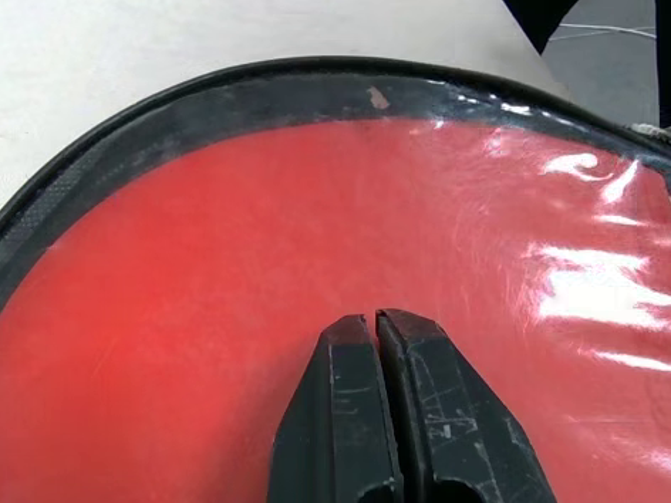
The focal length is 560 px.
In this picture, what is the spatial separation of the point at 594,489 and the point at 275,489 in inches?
2.65

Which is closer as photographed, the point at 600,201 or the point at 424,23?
the point at 600,201

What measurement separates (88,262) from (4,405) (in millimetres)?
32

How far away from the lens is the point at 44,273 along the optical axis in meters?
0.110

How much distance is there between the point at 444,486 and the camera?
6.0 cm

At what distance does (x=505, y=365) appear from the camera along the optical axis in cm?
11.2

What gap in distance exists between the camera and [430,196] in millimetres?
136

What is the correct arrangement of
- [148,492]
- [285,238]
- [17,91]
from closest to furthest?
[148,492]
[285,238]
[17,91]

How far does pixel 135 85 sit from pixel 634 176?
15.0cm

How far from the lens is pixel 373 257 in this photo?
12.3 cm

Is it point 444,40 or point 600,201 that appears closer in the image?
point 600,201

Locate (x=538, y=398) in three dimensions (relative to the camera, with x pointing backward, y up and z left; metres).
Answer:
(-0.108, -0.029, -0.039)

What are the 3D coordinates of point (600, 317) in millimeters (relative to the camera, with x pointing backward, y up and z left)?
(-119, -14, -56)

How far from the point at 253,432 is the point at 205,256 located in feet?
0.131

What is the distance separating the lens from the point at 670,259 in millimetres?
129

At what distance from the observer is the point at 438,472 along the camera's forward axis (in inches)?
2.38

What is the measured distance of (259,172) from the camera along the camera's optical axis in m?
0.134

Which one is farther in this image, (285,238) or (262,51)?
(262,51)

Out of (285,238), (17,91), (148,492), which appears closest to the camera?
(148,492)

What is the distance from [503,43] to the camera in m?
0.210

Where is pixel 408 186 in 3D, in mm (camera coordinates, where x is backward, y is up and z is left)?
(-137, 16, -18)

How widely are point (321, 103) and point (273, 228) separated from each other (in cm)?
4.4

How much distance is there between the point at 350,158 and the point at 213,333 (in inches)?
2.27
